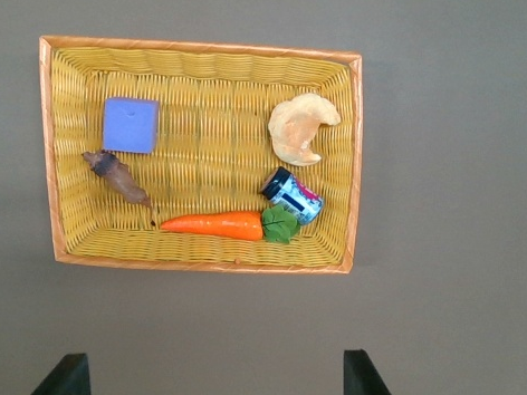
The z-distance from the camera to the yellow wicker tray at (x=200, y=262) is 57.1 cm.
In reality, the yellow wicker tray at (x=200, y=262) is 39.4 cm wide.
